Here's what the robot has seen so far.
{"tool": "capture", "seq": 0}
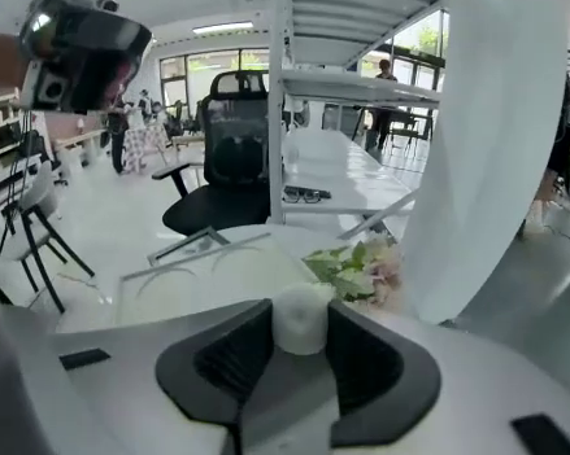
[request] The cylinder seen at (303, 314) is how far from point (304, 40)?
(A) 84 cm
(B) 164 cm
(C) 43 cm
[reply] B
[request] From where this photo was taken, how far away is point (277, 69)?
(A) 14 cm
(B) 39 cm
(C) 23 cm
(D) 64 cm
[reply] B
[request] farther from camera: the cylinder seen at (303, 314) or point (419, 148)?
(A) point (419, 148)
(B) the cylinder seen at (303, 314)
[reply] A
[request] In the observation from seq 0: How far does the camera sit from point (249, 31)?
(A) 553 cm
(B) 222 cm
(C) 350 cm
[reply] C
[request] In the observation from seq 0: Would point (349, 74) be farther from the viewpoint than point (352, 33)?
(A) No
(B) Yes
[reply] A
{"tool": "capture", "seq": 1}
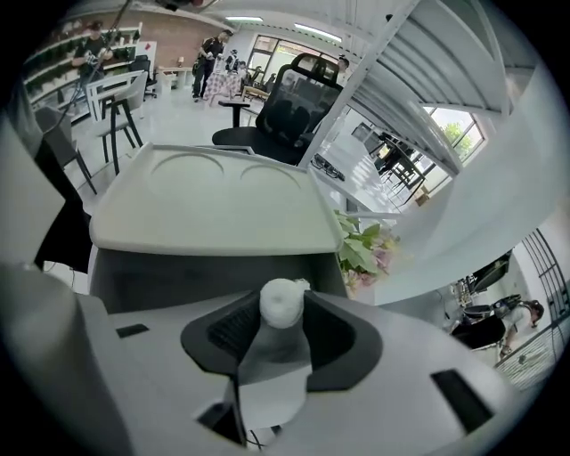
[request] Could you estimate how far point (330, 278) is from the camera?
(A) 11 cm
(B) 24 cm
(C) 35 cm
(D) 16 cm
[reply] D
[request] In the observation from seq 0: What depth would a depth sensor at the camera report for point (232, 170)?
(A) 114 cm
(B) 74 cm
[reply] A
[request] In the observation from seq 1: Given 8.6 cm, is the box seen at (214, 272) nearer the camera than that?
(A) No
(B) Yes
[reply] A
